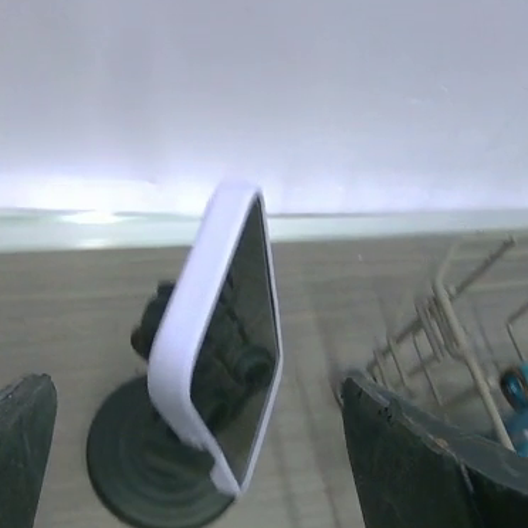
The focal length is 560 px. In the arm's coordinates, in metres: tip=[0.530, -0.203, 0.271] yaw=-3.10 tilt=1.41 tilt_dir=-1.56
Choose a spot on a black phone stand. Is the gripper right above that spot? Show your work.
Black phone stand: pixel (144, 470)
Spot straight below the gripper: (197, 394)
Offset right in the picture ≈ 0.000 m
Offset up in the picture ≈ 0.042 m, after correcting for the viewing angle (in raw pixels, the point is below the landing spot)
Picture right, in the arm's axes = (cos(yaw), sin(yaw)) = (cos(-3.10), sin(-3.10)) = (-0.999, -0.042)
Picture up, in the arm's axes = (-sin(yaw), cos(yaw)) = (0.042, -0.999)
Move = offset right · picture right + offset up · picture up = 0.000 · (-0.999, -0.042) + 0.042 · (0.042, -0.999) = (0.002, -0.042) m
Target = tip + move = (0.530, -0.203) + (0.002, -0.042) = (0.532, -0.245) m
Distance to move = √(0.002² + (-0.042)²) = 0.042 m
Lined up (within 0.02 m)? 0.042 ≥ 0.02, so no
